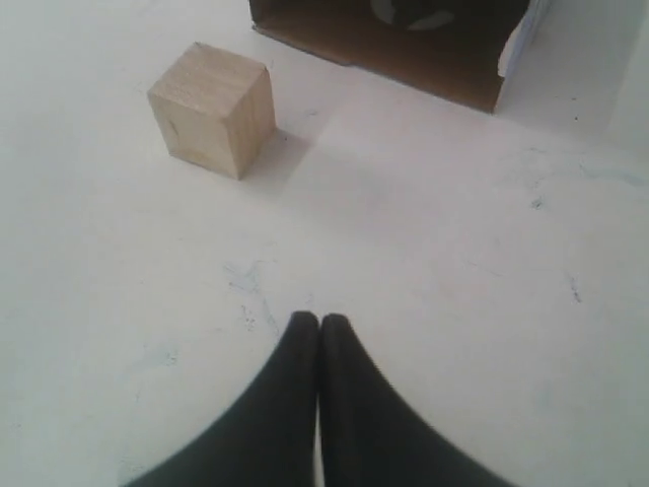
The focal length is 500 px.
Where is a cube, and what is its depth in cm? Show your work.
Position in the image: (213, 109)
Edges: (153, 85), (272, 130)
Size in the image = sqrt((272 - 153)^2 + (130 - 85)^2) = 127 px
Actual size: about 9.6 cm
Distance from the camera = focal length * actual size / size in the image = 500 * 9.6 / 127 = 37.8 cm
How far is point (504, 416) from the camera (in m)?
0.281
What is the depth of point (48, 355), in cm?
31.8
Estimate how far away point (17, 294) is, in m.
0.345
